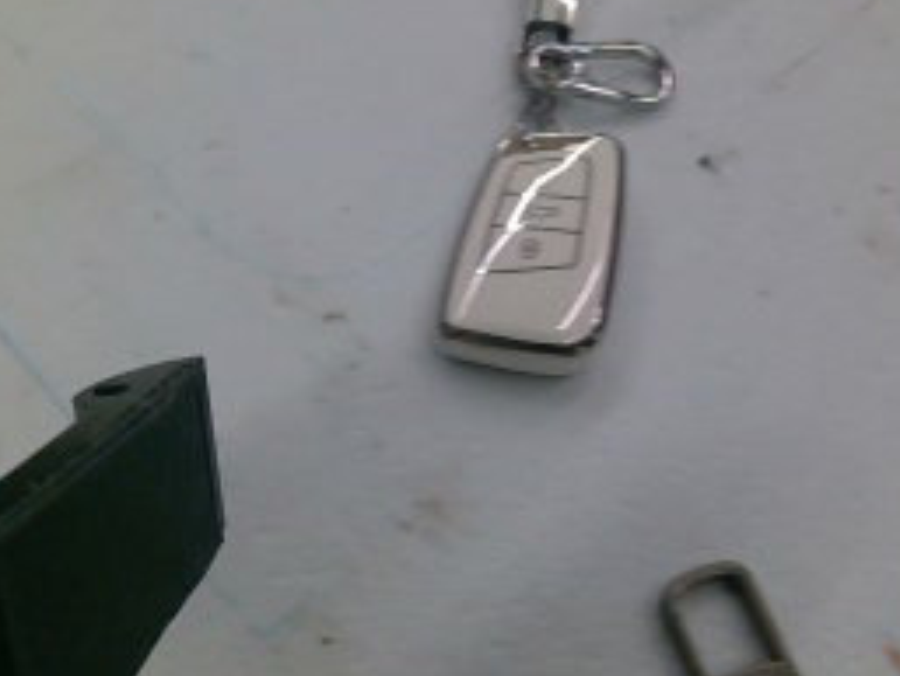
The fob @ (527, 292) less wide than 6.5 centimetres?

Yes

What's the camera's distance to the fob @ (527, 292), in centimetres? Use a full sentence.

The fob @ (527, 292) appears at a camera distance of 17.8 centimetres.

